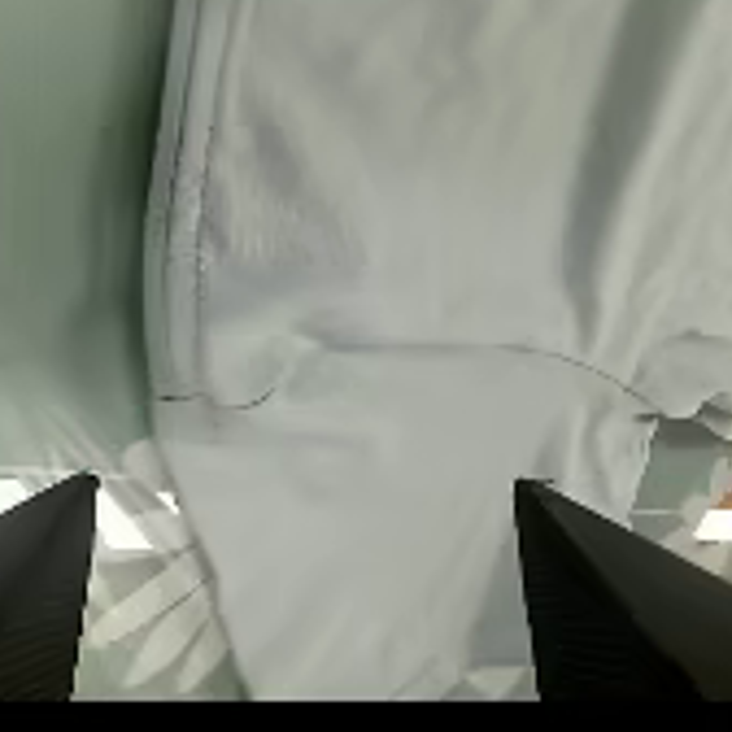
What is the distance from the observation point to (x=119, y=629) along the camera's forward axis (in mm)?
245

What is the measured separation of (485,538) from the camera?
349 millimetres

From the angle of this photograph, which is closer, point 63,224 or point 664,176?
point 63,224

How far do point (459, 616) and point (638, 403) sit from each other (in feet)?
0.32

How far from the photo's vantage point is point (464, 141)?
0.812ft

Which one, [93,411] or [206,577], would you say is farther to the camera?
[206,577]

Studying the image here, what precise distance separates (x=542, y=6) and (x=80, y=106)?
12.0cm

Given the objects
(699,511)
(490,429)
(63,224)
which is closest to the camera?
(63,224)

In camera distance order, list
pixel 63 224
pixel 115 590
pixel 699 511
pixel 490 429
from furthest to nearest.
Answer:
pixel 699 511 → pixel 490 429 → pixel 115 590 → pixel 63 224

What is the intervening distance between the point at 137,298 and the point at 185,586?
3.31 inches

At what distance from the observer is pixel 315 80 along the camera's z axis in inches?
8.06

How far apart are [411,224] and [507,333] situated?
6.4 centimetres

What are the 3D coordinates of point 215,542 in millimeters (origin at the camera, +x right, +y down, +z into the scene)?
(-36, 43, 252)

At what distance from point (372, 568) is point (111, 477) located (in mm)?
112

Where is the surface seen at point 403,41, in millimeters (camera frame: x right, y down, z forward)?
(8, -67, 216)

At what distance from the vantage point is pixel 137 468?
224 mm

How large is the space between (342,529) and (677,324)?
15.4 centimetres

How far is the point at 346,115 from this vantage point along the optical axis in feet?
0.70

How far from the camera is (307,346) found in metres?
0.24

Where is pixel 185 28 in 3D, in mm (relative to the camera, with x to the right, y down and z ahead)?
(-31, -59, 180)

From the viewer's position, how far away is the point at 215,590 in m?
0.26

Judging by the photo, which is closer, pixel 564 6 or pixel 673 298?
pixel 564 6

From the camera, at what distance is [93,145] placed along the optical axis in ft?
0.59
